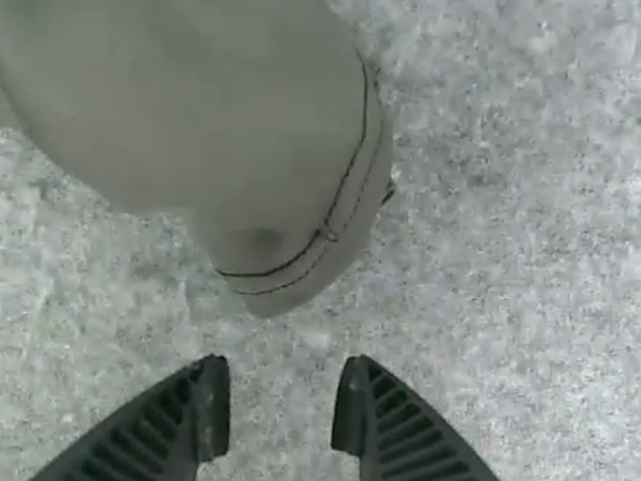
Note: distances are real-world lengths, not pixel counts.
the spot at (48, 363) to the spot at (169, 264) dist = 45 mm
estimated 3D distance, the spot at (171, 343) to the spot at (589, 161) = 137 mm
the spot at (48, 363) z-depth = 183 mm
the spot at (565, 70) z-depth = 204 mm
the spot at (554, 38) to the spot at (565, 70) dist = 10 mm
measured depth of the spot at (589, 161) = 210 mm
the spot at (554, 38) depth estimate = 202 mm
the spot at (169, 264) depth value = 187 mm
